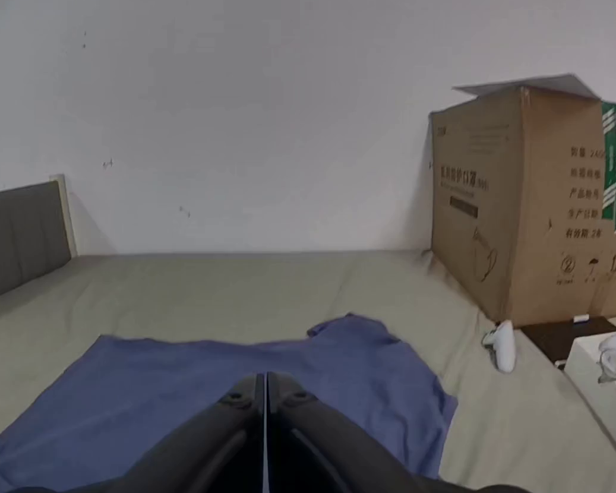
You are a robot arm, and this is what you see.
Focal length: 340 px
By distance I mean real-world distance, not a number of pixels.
* **distance between point (269,173) and point (325,182):** 202 mm
* **distance between point (272,237) and point (120,250):** 664 mm
* **distance between point (236,46) and point (312,350):** 1057 mm
* **point (312,350)-point (325,182) closer to camera:** point (312,350)
* **farther item, point (120,250) vs point (236,46):** point (120,250)
* **point (340,327) depth:** 649 mm
